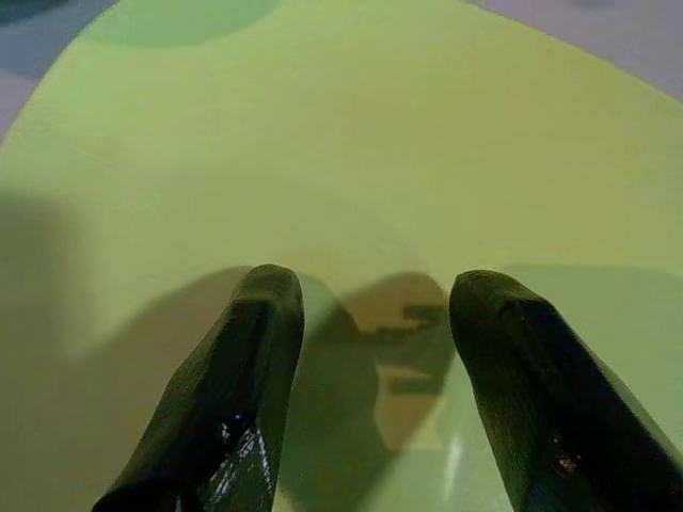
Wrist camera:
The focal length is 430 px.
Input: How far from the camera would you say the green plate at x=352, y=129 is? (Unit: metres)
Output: 0.123
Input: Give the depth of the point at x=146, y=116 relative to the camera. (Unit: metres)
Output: 0.116
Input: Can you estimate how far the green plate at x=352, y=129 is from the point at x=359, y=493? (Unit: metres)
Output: 0.093
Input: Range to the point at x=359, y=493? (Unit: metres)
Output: 0.096
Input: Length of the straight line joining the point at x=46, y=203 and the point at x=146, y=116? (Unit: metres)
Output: 0.033
